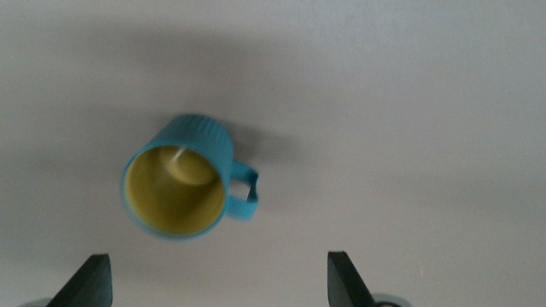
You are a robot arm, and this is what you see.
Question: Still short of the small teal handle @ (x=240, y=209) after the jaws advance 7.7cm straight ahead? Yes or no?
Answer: yes

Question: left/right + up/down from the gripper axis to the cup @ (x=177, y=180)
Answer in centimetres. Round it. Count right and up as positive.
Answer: -6, -2

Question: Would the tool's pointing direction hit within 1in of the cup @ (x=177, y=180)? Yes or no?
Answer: no

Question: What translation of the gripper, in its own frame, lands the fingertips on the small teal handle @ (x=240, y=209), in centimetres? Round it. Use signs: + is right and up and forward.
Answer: 1, -3, 14

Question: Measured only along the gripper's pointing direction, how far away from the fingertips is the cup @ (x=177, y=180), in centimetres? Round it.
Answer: 21

